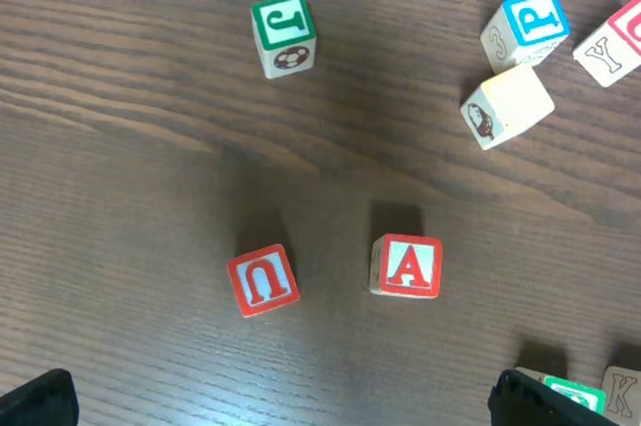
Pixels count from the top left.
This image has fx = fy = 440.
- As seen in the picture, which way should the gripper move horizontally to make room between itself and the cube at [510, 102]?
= left
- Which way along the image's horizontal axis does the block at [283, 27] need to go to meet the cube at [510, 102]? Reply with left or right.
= right
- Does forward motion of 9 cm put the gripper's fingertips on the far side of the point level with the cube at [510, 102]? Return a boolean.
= False
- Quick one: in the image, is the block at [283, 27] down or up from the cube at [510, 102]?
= up
